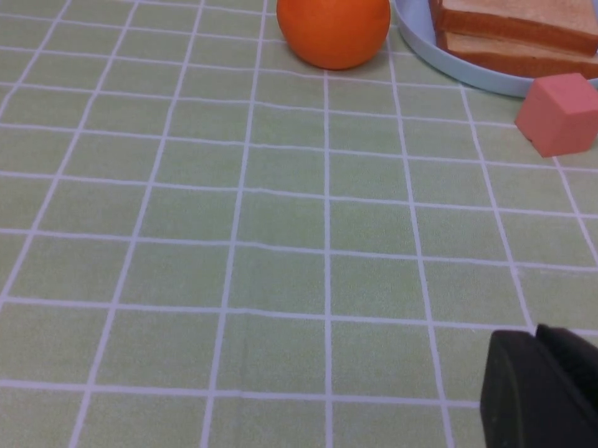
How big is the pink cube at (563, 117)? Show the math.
Real size ~ 5.4 cm
Endpoints: (532, 84), (591, 146)
Size in the image = sqrt((591 - 532)**2 + (146 - 84)**2) = 86 px
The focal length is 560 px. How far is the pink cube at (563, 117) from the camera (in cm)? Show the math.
Distance = focal length * real size / size in the image = 560 * 5.4 / 86 = 35.2 cm
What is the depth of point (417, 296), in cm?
26.5
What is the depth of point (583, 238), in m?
0.302
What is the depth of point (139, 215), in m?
0.281
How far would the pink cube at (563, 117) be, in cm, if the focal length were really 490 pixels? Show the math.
Distance = focal length * real size / size in the image = 490 * 5.4 / 86 = 30.8 cm
